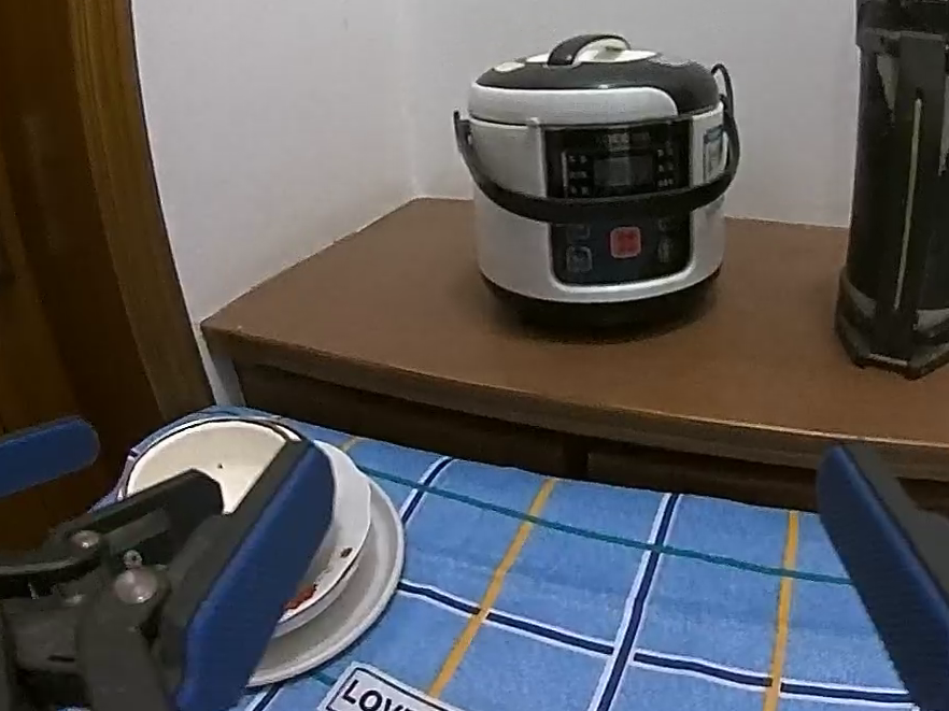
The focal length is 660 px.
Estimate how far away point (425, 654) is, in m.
0.297
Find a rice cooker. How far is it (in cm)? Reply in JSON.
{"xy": [599, 151], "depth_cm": 45.3}
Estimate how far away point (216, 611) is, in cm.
6.9
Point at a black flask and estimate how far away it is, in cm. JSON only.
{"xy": [934, 19], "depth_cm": 34.7}
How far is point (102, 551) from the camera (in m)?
0.110
